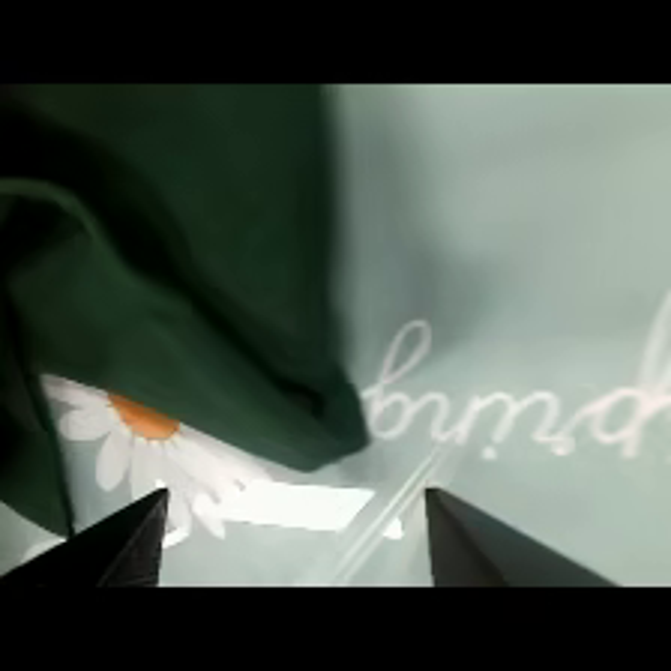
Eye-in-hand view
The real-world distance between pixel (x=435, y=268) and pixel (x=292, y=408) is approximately 2.6 inches.
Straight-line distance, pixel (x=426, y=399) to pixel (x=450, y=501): 1.3 inches.
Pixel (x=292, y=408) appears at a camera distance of 8.8 inches.
